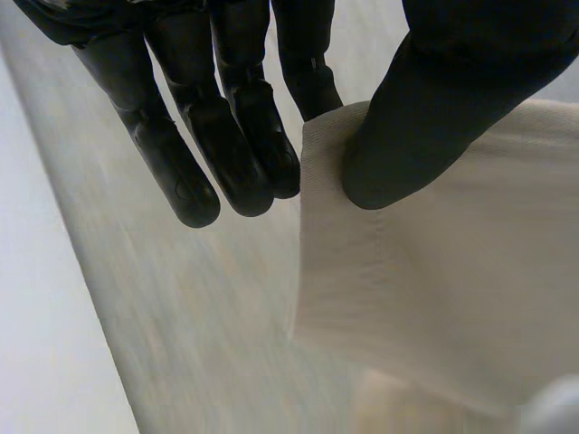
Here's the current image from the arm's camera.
the camera and pixel (242, 397) more than 300 mm apart? Write 1 for yes and 0 for no. -> 1
the camera and pixel (124, 130) more than 300 mm apart? Write 1 for yes and 0 for no. -> 1
the camera and pixel (347, 379) more than 300 mm apart? Write 1 for yes and 0 for no. -> 1
the camera and pixel (300, 382) more than 500 mm apart? Write 1 for yes and 0 for no. -> 1
the camera and pixel (72, 271) more than 290 mm apart? Write 1 for yes and 0 for no. -> 1
the camera and pixel (130, 400) more than 400 mm apart? Write 1 for yes and 0 for no. -> 1
